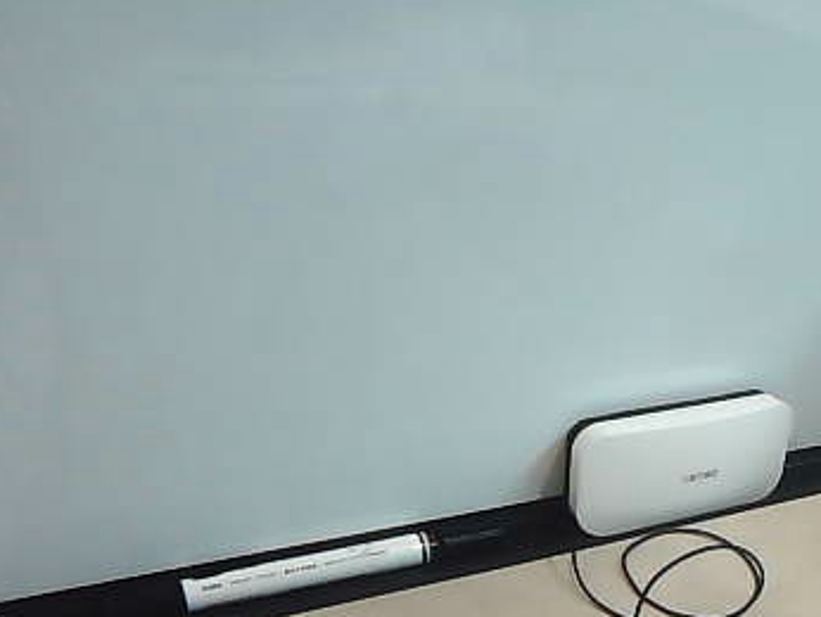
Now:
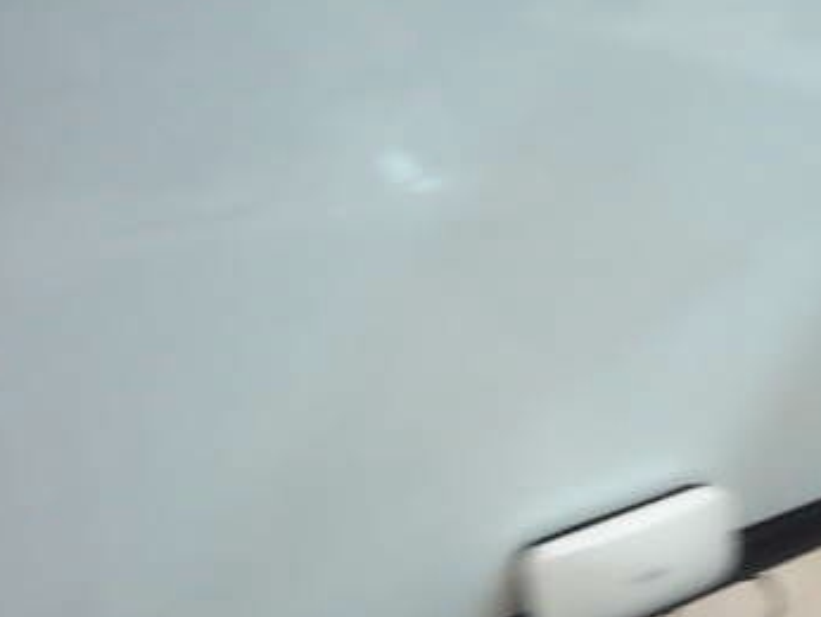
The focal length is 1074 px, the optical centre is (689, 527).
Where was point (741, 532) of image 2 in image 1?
[788, 454]
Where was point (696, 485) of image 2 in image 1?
[757, 392]
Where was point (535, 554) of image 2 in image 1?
[588, 432]
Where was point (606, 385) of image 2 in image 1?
[688, 266]
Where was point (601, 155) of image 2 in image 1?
[732, 9]
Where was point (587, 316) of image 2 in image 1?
[684, 185]
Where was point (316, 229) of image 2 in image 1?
[434, 19]
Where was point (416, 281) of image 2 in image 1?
[523, 103]
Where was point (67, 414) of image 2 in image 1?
[139, 166]
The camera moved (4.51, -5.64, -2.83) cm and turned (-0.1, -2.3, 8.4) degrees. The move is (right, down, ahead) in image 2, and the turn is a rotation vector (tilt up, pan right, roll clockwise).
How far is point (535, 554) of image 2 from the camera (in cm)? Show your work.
Same point in image 1: (588, 432)
Lens distortion: small
With the camera's turn undone = (588, 432) rotated by (0.1, 2.3, -8.4) degrees = (618, 443)
Parallax in y = 443 - 554 = -111 px
Pixels from centre = 443 - 527 = -84 px
Depth = (focal length * move down - pixels from centre * move ahead) / parallax = (1074 * (-5.64) - (-84) * (-2.83)) / (-111) = (-6057.36 - 237.72) / (-111) = -6295.08 / (-111) = 56.7 cm
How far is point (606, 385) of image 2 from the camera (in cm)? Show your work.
Same point in image 1: (688, 266)
Lens distortion: small
With the camera's turn undone = (688, 266) rotated by (0.1, 2.3, -8.4) degrees = (693, 264)
Parallax in y = 264 - 385 = -121 px
Pixels from centre = 264 - 527 = -263 px
Depth = (focal length * move down - pixels from centre * move ahead) / parallax = (1074 * (-5.64) - (-263) * (-2.83)) / (-121) = (-6057.36 - 744.29) / (-121) = -6801.65 / (-121) = 56.2 cm
